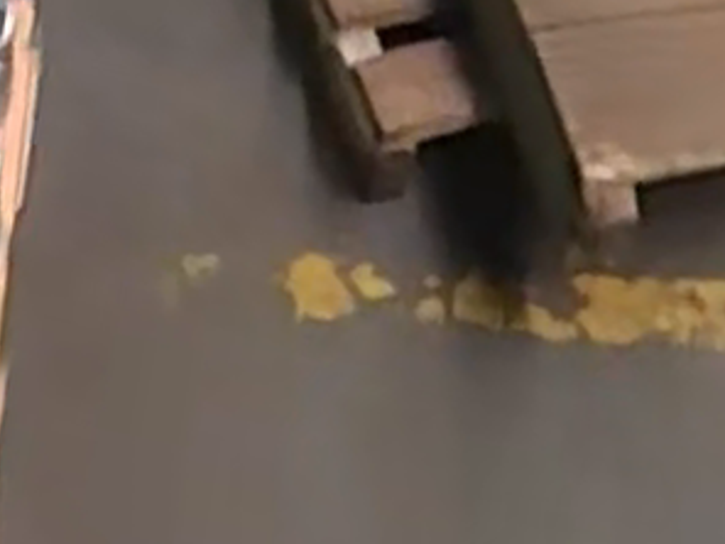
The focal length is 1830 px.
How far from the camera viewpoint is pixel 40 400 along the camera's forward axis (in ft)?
5.016

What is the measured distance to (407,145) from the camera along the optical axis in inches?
62.85

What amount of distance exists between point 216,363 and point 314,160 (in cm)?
21.2

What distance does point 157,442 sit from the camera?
1532 millimetres

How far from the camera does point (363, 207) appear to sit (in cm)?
162.9

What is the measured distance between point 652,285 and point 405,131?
259mm

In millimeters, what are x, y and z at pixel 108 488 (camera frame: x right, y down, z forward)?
(-208, 179, 1511)

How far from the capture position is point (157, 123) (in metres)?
1.680

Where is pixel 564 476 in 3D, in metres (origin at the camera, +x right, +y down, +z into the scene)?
(0.162, 0.166, 1.550)

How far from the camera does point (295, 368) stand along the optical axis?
5.172ft

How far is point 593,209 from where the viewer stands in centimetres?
147.4

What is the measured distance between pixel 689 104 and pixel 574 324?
233 millimetres

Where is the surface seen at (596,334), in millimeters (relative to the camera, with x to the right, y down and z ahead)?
(198, 52, 1626)

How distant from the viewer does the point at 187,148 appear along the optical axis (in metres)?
1.664

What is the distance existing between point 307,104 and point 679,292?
0.366 metres

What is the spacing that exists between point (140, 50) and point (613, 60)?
1.572 ft

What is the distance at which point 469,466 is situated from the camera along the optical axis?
1552mm
